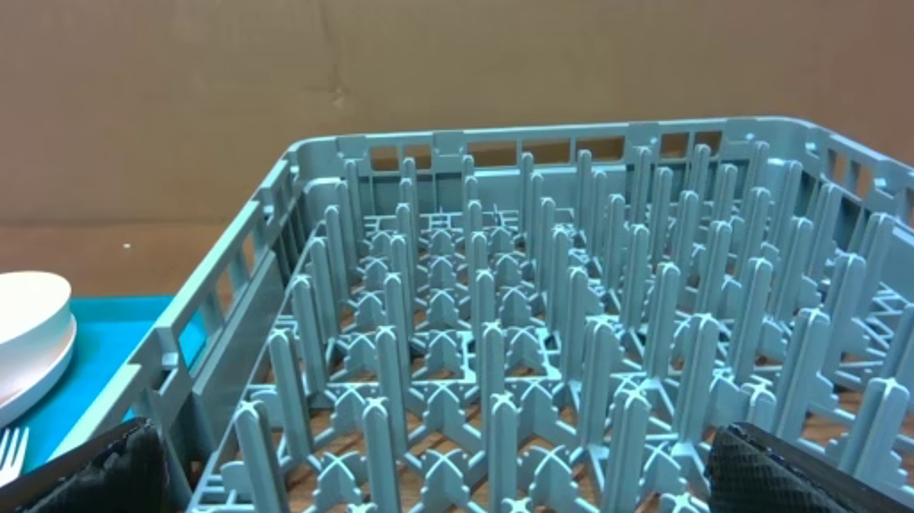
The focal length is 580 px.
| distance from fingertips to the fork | 350 millimeters |
